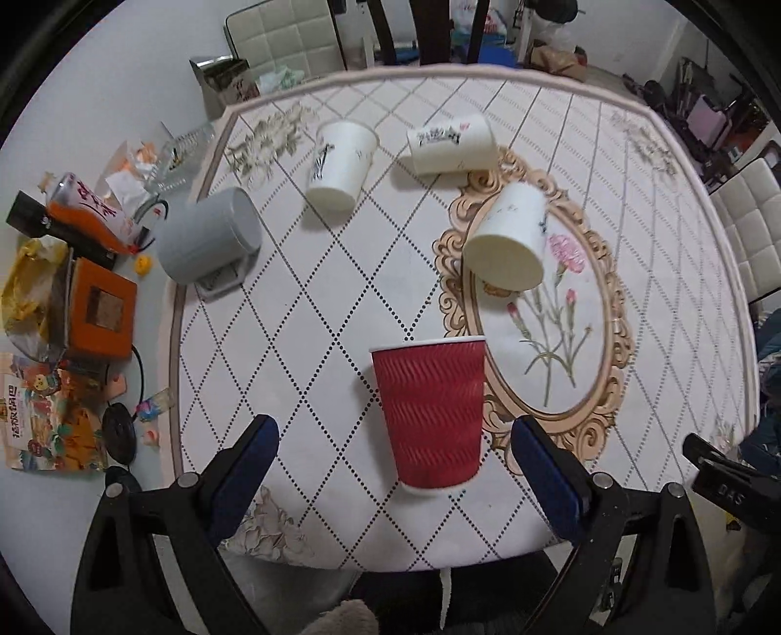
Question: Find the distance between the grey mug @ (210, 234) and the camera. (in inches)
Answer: Approximately 9.6in

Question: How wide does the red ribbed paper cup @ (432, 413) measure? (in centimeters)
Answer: Approximately 7.0cm

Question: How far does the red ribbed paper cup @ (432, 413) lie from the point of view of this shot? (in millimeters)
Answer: Approximately 189mm

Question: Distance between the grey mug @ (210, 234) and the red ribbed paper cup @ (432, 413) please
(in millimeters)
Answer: Approximately 259mm

